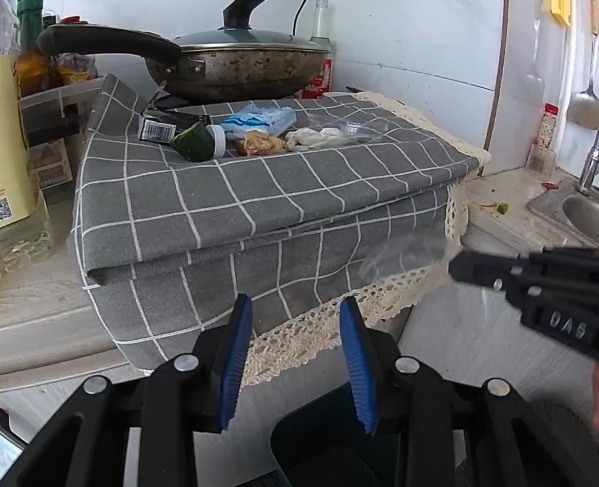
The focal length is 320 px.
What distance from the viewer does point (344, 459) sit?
0.577m

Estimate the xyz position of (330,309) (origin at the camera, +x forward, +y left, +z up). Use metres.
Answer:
(0.244, -0.024, -0.052)

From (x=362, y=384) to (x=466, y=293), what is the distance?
14.31 inches

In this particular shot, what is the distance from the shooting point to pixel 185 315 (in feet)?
0.581

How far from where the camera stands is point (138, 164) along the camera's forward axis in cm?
20.2

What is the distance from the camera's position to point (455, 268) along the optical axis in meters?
0.186

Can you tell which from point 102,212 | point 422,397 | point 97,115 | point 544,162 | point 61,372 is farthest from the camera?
point 544,162

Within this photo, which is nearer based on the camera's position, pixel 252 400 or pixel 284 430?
pixel 252 400

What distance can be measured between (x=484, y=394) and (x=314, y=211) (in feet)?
0.493

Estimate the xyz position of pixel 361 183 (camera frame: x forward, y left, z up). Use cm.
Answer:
(22.7, -4.6, 4.4)

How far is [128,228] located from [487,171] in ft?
1.660

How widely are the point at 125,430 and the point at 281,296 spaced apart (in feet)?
0.537

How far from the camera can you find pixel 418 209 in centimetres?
26.5

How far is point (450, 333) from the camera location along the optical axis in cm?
41.4

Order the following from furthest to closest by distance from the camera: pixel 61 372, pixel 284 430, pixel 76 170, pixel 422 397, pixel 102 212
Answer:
pixel 284 430
pixel 76 170
pixel 61 372
pixel 102 212
pixel 422 397

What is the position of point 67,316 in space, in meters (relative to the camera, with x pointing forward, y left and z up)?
(0.174, 0.163, -0.055)

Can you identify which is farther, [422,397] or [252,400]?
[252,400]

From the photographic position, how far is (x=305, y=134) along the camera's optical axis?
0.883 feet

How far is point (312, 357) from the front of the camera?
0.232 metres

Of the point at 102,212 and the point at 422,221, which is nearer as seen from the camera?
the point at 102,212

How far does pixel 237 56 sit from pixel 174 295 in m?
0.302

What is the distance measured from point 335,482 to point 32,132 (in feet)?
2.542

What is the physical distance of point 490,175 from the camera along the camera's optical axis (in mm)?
451
